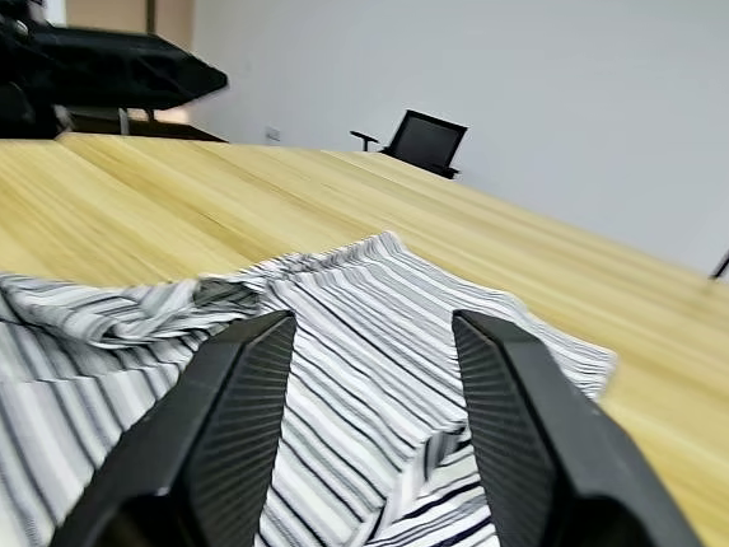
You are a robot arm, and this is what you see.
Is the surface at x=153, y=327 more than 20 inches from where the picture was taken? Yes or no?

No.

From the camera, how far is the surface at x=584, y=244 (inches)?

28.9

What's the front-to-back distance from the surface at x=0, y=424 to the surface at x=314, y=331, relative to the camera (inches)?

4.7

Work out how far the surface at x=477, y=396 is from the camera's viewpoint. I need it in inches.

3.2

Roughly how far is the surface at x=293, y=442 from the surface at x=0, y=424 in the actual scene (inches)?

4.9

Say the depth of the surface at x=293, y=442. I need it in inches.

7.6

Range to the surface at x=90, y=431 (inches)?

6.7

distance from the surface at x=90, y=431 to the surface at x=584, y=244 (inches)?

31.2

